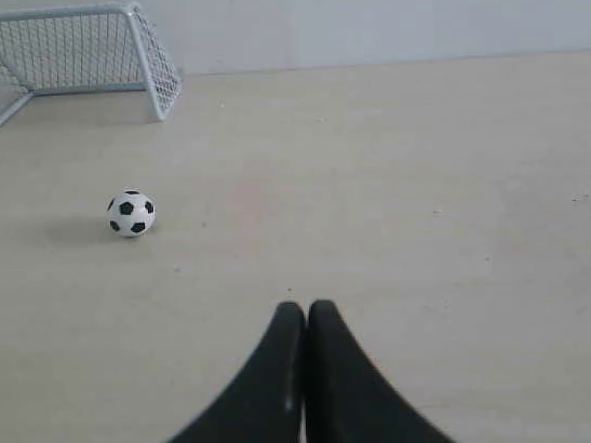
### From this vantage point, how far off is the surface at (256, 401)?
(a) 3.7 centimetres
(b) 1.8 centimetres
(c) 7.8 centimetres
(c)

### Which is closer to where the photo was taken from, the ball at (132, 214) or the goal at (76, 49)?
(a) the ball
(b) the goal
(a)

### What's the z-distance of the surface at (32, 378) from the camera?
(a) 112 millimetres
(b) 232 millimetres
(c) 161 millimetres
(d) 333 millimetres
(d)

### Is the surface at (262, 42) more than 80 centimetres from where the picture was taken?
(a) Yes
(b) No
(b)

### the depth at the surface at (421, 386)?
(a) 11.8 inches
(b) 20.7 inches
(a)

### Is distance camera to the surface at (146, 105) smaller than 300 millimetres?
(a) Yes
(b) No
(b)

